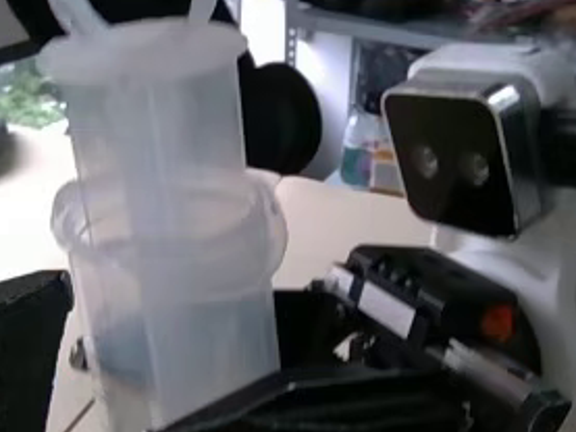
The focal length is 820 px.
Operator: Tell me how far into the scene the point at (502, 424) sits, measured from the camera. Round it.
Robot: around 7 inches
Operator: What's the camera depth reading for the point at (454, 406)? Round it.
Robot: around 7 inches
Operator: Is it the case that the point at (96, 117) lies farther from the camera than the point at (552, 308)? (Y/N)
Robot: N
